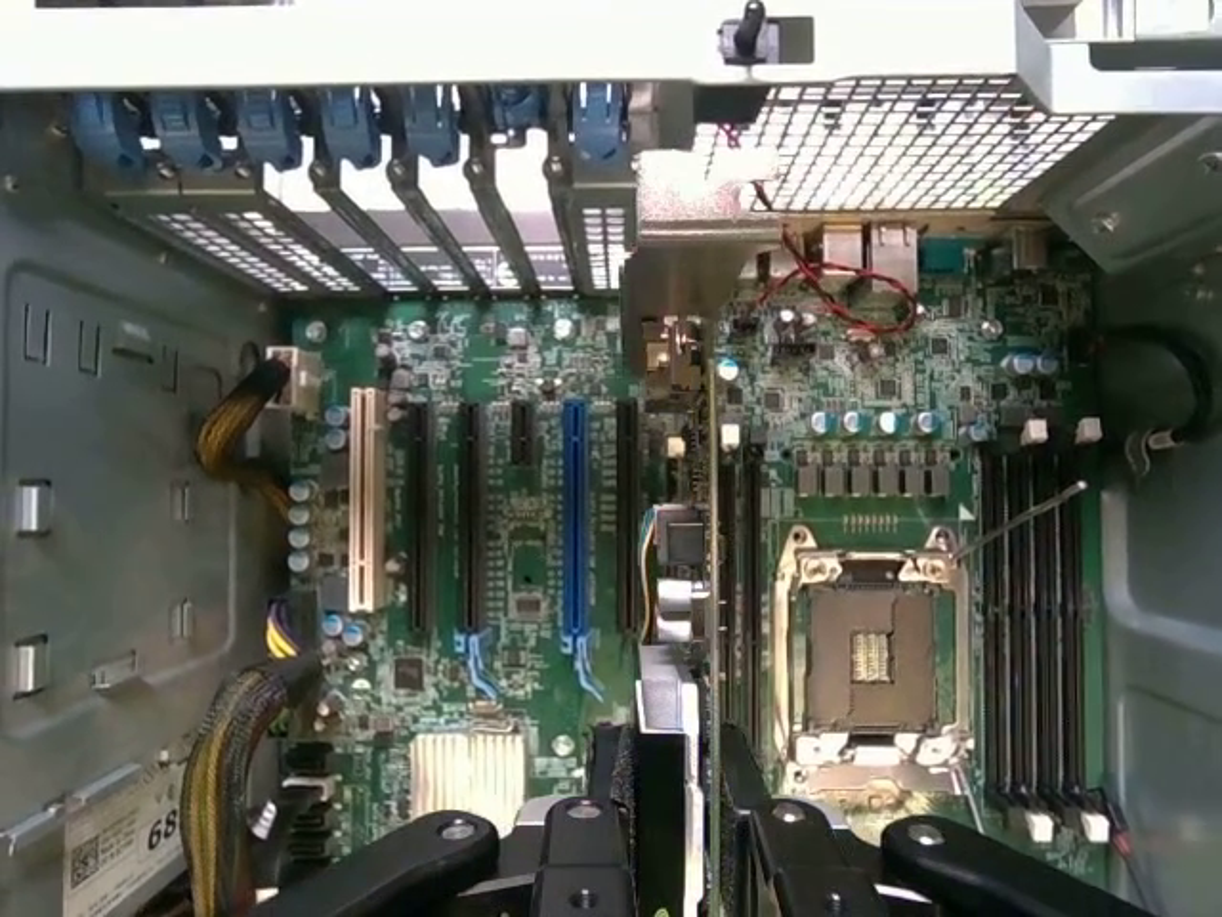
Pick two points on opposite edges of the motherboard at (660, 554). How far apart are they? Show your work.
Actual size ≈ 31.7 cm
Edge pixels: (290, 548), (1096, 562)
Size in pixels = √((1096 − 290)² + (562 − 548)²) = 806 px
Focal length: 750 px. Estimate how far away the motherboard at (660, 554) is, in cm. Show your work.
Depth = focal length × actual size / size in pixels = 750 × 31.7 / 806 = 29.5 cm
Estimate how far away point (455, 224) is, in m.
0.225
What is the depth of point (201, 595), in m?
0.255
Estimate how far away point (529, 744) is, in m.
0.297
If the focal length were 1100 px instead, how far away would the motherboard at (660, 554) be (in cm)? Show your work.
Depth = focal length × actual size / size in pixels = 1100 × 31.7 / 806 = 43.3 cm
